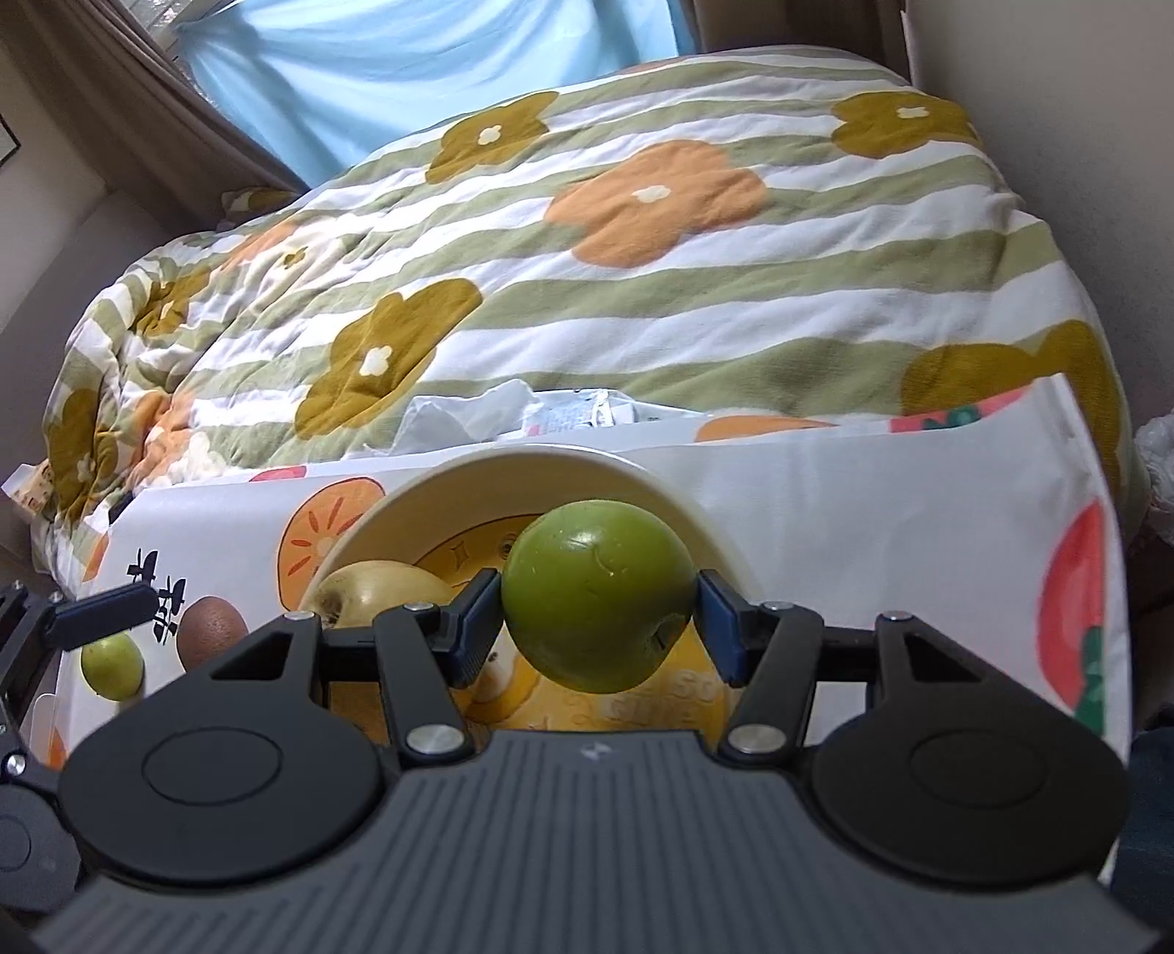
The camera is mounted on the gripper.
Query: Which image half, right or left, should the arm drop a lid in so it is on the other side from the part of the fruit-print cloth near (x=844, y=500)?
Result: Left.
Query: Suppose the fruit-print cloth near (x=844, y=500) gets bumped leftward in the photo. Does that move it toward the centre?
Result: Yes.
